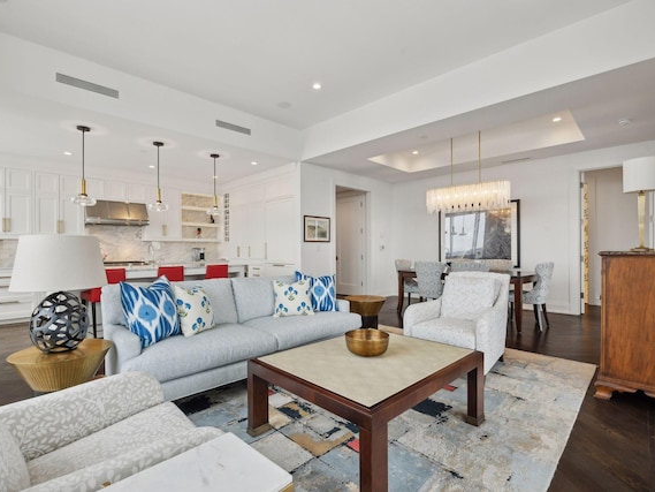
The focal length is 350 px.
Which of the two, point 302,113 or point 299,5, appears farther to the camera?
point 302,113

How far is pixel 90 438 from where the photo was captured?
1.25m

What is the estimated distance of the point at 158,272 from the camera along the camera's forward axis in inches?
186

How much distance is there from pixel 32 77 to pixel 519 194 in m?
7.05

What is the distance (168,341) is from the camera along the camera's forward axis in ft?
8.01

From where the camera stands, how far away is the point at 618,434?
2146 mm

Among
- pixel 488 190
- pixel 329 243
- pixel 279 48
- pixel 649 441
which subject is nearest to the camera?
pixel 649 441

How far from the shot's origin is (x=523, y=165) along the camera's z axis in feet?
20.8

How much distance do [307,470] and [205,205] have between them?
6.97m

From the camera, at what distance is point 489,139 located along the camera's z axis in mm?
5937

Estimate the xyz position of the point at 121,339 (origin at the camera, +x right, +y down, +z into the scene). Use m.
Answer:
(-1.38, 0.62, 2.25)

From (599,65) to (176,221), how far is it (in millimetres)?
6912

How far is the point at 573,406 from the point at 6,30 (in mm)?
5447

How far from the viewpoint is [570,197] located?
5.83 metres

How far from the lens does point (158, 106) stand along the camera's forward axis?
12.9 ft

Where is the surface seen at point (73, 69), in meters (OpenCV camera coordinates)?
(-2.51, -1.73, 3.31)

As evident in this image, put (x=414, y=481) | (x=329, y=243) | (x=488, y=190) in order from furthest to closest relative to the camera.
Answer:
(x=329, y=243) > (x=488, y=190) > (x=414, y=481)

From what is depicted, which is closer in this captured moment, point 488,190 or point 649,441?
point 649,441

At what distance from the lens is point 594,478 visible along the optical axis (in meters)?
1.74

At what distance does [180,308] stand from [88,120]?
2.62 m

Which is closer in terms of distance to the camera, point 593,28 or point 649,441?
point 649,441

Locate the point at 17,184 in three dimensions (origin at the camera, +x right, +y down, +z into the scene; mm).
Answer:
(-4913, -966, 5292)

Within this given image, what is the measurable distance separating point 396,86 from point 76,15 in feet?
10.4
